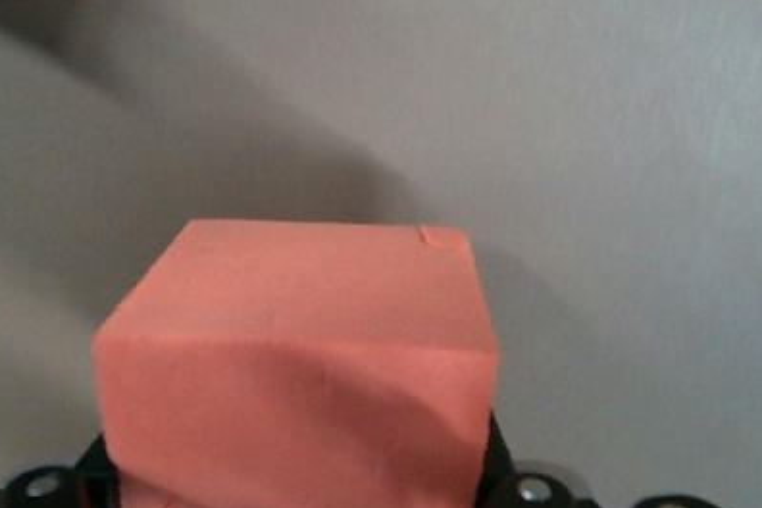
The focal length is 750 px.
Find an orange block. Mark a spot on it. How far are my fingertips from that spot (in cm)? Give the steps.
Where the fingertips would meet: at (311, 440), depth: about 16.4 cm
Orange block: at (299, 372), depth: about 11.1 cm
Forward = object depth - fingertip depth = 11.1 - 16.4 = -5.3 cm
Right of the fingertips: about 0.2 cm
Down from the fingertips: about -3.0 cm
Straight-line distance = sqrt(forward^2 + right^2 + down^2) = sqrt((-5.3)^2 + 0.2^2 + (-3.0)^2) = 6.1 cm
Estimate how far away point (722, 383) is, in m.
0.21
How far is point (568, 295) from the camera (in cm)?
20.2
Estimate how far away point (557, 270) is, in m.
0.20
